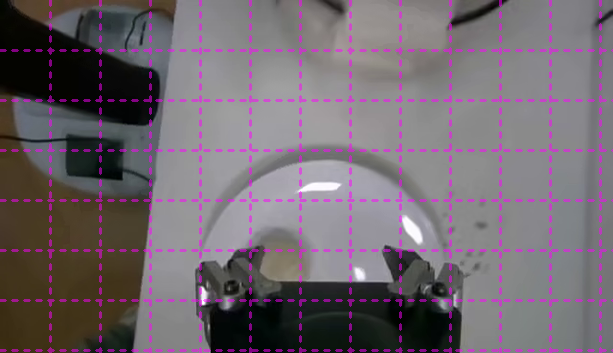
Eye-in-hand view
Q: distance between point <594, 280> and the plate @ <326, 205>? About 372mm, straight-line.
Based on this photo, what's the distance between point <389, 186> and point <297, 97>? Approximately 173mm.
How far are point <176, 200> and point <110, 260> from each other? Around 977mm.
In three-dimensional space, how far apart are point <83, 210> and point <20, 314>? roughly 449mm
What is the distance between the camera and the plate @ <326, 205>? I'd say 416mm.
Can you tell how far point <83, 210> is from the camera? 1169mm from the camera.
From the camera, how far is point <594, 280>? It's 414mm away.
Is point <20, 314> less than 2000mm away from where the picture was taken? yes
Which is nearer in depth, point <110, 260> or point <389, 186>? Point <389, 186> is closest.
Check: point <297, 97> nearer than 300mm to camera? no
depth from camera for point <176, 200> Somewhere near 418mm.
